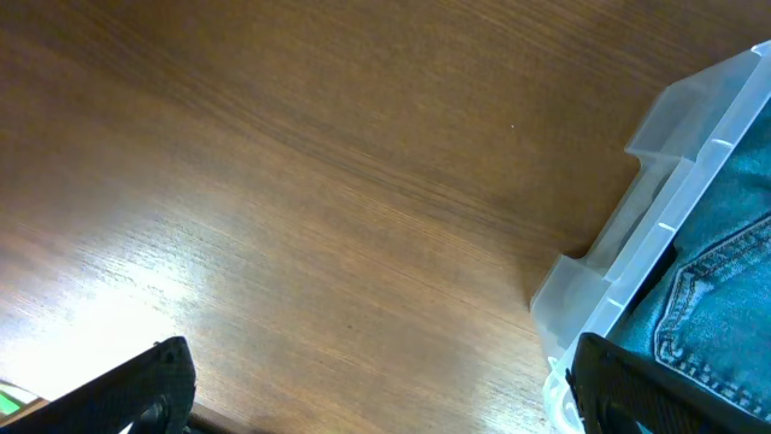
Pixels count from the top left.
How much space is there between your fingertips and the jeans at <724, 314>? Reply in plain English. The Euclidean distance from the gripper fingertips to the jeans at <724, 314> is 243 mm.
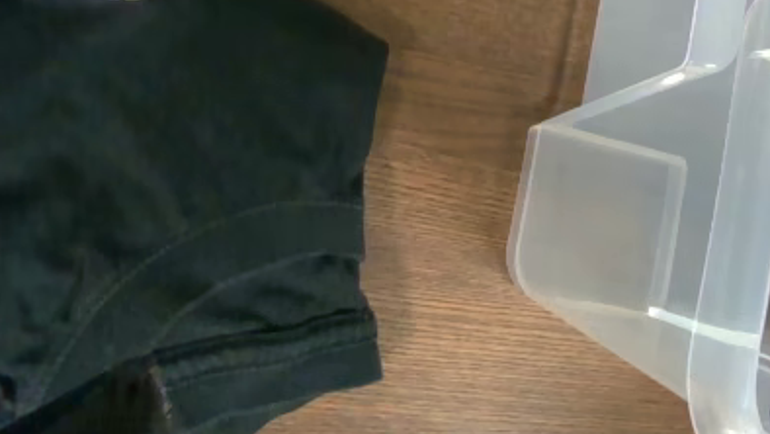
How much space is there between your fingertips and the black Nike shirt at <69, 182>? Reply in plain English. The Euclidean distance from the gripper fingertips to the black Nike shirt at <69, 182> is 132 mm.
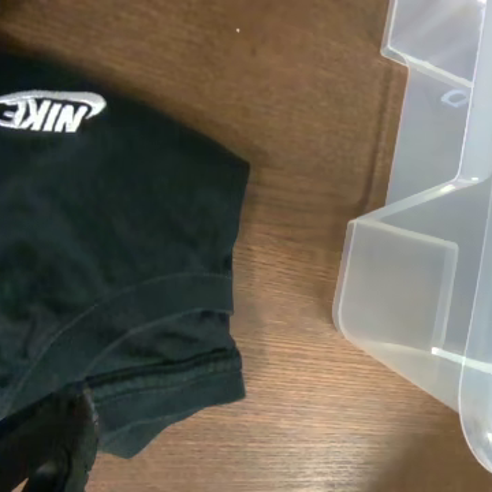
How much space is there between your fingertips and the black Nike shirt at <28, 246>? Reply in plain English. The Euclidean distance from the gripper fingertips to the black Nike shirt at <28, 246> is 133 mm.
